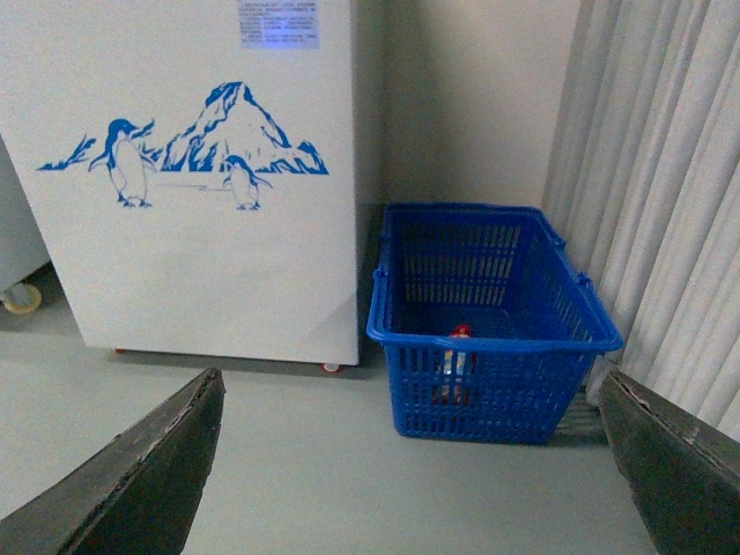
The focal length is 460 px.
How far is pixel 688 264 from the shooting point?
56.0 centimetres

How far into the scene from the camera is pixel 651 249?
2.073ft

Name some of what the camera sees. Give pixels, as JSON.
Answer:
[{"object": "drink", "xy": [459, 360]}, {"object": "blue lattice crate", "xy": [491, 337]}]

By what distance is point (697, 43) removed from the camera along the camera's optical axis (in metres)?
0.510

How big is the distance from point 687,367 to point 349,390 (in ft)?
1.731

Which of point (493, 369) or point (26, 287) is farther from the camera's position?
point (26, 287)

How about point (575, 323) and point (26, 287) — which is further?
point (26, 287)

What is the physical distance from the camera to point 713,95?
495 mm

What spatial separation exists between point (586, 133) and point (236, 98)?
60.5 centimetres

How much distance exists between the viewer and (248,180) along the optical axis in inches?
26.09

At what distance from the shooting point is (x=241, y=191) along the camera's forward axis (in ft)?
2.206

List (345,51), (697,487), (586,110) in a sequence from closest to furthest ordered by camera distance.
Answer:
1. (697,487)
2. (345,51)
3. (586,110)

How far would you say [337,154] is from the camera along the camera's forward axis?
63.6cm

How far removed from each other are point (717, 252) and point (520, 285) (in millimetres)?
456

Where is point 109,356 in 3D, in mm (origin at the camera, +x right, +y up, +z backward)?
(-519, -147, -909)

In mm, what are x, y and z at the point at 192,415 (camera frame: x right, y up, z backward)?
(-33, -25, -86)

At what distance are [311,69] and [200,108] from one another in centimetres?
16.0

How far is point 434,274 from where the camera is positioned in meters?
0.999
